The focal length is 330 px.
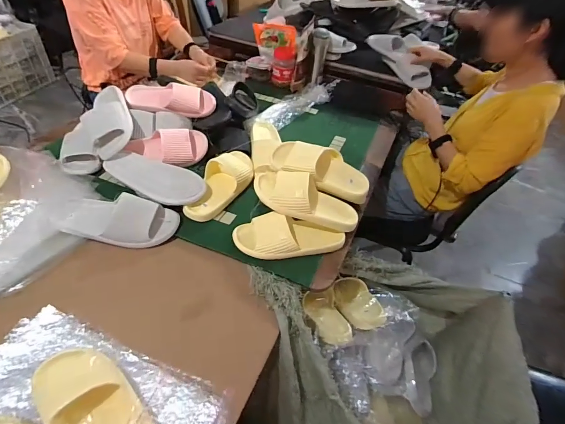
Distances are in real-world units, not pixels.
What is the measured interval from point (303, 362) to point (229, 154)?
0.579 meters

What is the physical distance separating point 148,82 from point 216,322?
43.53 inches

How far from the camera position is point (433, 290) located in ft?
2.682

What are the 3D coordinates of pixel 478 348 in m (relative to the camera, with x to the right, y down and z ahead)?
(0.431, 0.301, 0.719)

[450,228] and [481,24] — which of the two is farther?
[450,228]

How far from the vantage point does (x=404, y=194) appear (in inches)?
47.27

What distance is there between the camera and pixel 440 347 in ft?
2.735

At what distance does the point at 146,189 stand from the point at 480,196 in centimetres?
104.6

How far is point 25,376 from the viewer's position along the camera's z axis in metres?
0.541

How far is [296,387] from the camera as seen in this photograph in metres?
0.637

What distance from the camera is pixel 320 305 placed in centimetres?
84.4

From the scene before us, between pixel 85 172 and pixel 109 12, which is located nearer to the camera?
pixel 85 172

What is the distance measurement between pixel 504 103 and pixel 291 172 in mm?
645

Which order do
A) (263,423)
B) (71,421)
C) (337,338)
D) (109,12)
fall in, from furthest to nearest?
(109,12), (337,338), (263,423), (71,421)

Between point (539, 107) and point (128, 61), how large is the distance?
139.0 centimetres

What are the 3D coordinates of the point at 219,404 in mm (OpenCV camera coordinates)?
(-102, 311, 526)

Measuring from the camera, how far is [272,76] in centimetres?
147.2

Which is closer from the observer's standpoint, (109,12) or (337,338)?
(337,338)

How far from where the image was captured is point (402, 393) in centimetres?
70.6

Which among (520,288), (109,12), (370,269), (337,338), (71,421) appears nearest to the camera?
(71,421)

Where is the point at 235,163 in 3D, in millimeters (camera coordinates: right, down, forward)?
(-134, -140, 932)

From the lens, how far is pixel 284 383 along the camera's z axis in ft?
2.080

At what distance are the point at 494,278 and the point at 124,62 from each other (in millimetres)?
2150
